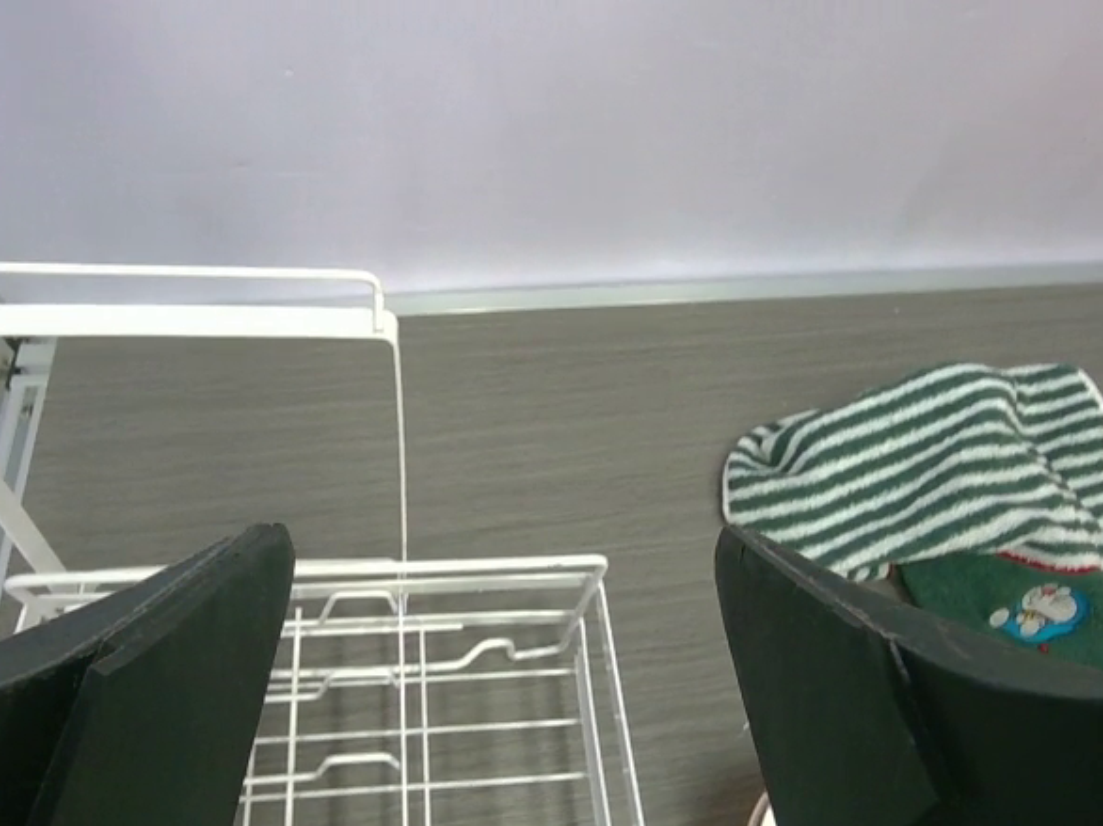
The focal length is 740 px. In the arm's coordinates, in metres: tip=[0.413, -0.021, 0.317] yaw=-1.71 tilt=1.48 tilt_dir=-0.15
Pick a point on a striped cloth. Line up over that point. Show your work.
Striped cloth: at (966, 456)
Where the gripper would land: (467, 803)
Gap right in the picture ≈ 0.299 m
Gap up in the picture ≈ 0.184 m
Picture right, in the arm's axes = (cos(yaw), sin(yaw)) = (cos(-1.71), sin(-1.71)) = (-0.139, -0.990)
Picture up, in the arm's axes = (-sin(yaw), cos(yaw)) = (0.990, -0.139)
Move = gap right × picture right + gap up × picture up = 0.299 × (-0.139, -0.990) + 0.184 × (0.990, -0.139) = (0.141, -0.322) m
Goal = tip + move = (0.413, -0.021) + (0.141, -0.322) = (0.554, -0.343) m
Distance to move = √(0.141² + (-0.322)²) = 0.352 m
Lined up before moving (within 0.02 m)? 0.352 ≥ 0.02, so no
